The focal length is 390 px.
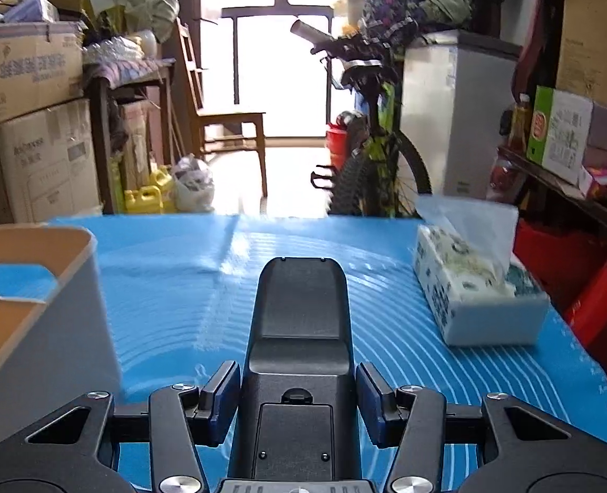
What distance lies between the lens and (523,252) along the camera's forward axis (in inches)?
35.33

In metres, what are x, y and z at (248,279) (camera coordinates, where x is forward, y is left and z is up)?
(0.390, 0.055, -0.033)

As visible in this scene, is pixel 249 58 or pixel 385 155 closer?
pixel 385 155

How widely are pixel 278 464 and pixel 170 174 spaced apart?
1.823 meters

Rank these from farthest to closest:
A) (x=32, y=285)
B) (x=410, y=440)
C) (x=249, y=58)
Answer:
(x=249, y=58) > (x=32, y=285) > (x=410, y=440)

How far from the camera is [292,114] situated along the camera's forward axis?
3.026m

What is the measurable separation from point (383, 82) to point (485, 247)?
626 mm

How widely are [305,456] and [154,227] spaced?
18.50 inches

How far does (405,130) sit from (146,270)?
1.660 m

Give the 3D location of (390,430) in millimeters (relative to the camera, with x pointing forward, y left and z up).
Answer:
(90, -22, -46)

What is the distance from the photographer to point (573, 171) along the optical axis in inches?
29.69

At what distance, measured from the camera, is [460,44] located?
3.694 feet

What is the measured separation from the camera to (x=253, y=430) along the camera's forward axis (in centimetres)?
9.9

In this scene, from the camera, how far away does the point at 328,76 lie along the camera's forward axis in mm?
2846

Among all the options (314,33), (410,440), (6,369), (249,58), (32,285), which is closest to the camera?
(410,440)

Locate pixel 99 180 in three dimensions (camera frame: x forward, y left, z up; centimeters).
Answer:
(113.4, 65.0, 22.4)

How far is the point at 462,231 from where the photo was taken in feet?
1.019

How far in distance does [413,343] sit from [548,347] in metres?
0.129

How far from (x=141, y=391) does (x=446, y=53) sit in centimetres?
142.5

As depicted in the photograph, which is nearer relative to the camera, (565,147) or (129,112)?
(565,147)

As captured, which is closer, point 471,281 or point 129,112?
point 471,281

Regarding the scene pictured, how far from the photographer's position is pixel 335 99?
2951 millimetres

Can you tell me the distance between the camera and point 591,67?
2.294ft
